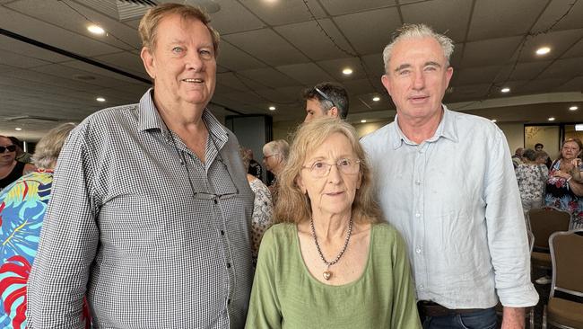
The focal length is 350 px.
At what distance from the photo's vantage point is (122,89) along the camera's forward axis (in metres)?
7.16

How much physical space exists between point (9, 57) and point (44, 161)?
4.55m

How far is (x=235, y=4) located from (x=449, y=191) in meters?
3.02

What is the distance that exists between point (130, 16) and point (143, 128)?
9.47 ft

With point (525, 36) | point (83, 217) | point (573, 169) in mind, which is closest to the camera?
point (83, 217)

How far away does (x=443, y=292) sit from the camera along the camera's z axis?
131cm

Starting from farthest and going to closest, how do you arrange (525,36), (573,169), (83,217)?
1. (525,36)
2. (573,169)
3. (83,217)

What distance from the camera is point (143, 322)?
40.9 inches

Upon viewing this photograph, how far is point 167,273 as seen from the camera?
1.06 meters

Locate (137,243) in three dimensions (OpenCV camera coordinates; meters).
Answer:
(-0.46, 0.24, 1.04)

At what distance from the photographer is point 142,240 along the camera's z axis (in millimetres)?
1046

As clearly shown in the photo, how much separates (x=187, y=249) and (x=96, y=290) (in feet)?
0.98

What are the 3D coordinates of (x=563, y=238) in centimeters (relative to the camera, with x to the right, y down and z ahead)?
(226, 61, 290)

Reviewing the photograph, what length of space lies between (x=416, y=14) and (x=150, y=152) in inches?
145

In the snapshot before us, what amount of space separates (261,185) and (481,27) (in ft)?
12.6

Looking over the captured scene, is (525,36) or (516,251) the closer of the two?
(516,251)

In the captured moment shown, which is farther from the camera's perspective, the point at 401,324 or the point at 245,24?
the point at 245,24

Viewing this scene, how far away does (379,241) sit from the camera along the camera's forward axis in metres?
1.23

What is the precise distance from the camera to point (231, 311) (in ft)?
3.86

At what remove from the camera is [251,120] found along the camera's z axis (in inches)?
431

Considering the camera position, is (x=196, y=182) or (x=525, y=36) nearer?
(x=196, y=182)

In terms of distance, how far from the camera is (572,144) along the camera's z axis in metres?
4.41

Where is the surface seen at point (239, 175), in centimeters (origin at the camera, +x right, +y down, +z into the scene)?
(-21, 4, 139)
